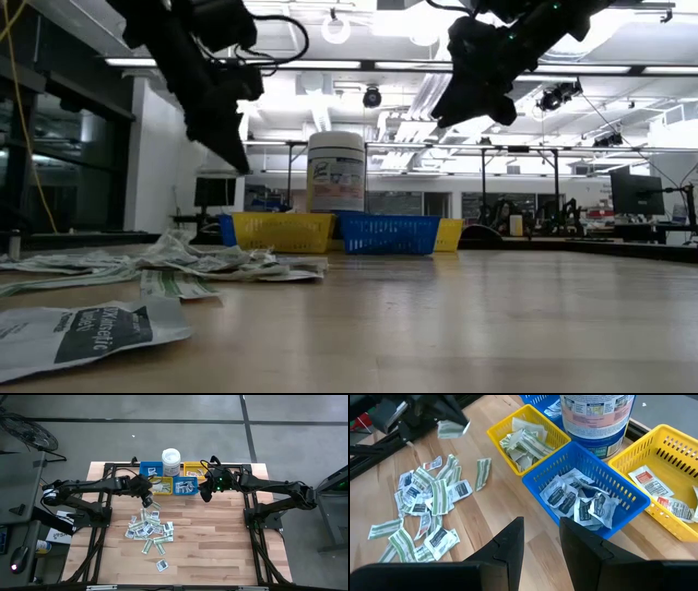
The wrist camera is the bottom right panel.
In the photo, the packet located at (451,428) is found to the left of the gripper.
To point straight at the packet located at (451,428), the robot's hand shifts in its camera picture up.
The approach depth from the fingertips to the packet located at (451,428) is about 24 cm.
